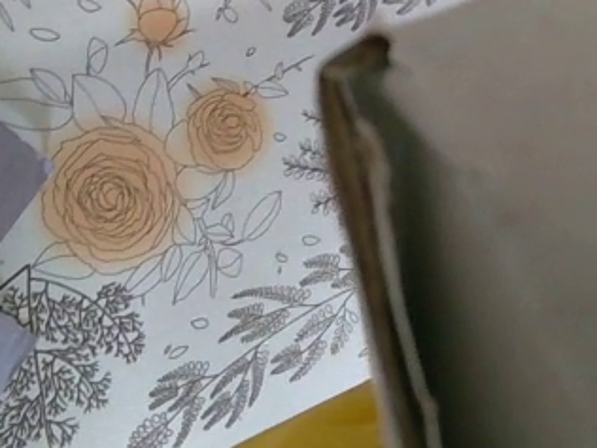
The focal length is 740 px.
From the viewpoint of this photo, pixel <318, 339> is 0.259 m away.
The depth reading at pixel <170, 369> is 0.229 m.
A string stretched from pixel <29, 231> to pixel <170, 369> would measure 0.057 m.
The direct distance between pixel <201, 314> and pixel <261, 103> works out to 0.071 m.
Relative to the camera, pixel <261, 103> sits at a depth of 0.249 m.
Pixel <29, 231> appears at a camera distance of 0.208 m.
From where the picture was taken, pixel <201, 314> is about 0.235 m away.
